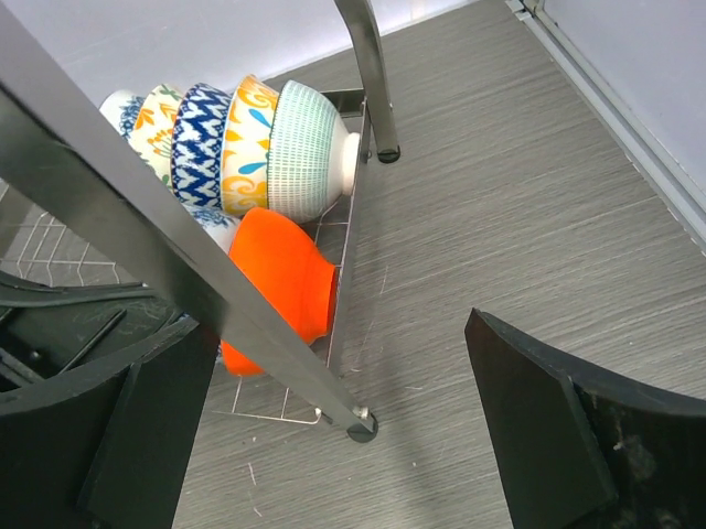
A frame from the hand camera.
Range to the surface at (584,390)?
78 millimetres.

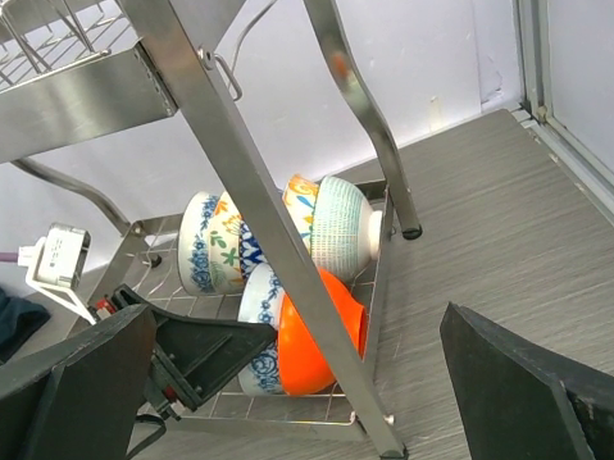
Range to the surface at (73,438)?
98 millimetres.

